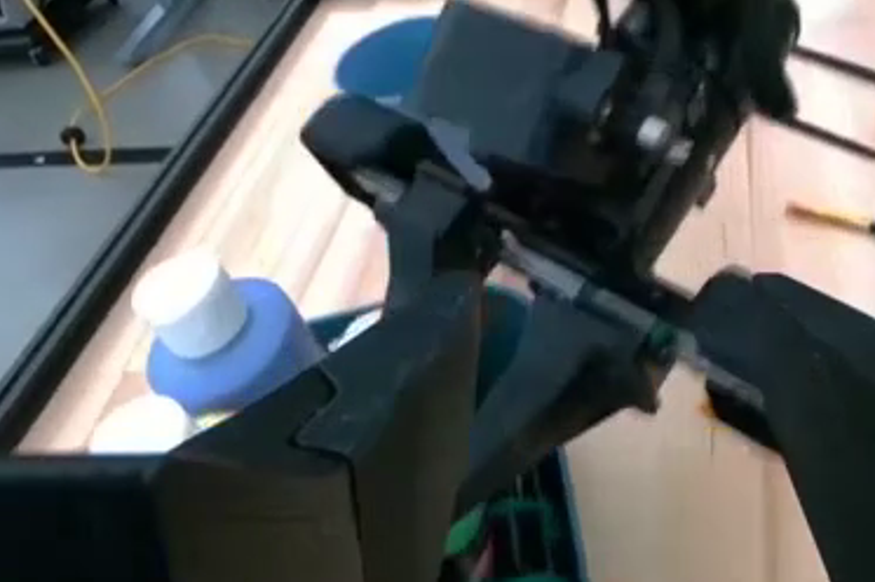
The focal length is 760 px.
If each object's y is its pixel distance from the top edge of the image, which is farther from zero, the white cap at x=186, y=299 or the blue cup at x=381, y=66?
the white cap
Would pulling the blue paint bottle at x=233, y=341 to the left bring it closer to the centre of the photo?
no
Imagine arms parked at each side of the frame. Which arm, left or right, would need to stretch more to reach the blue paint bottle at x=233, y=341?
right
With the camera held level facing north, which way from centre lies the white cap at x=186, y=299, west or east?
west
